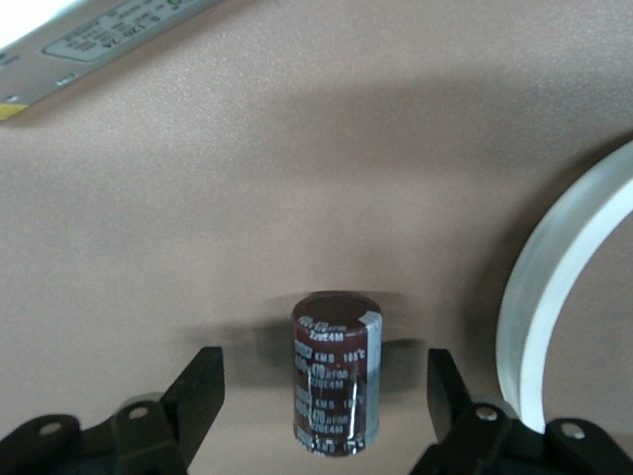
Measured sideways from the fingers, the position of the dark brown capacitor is 0.6 cm right.
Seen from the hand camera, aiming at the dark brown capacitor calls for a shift up.
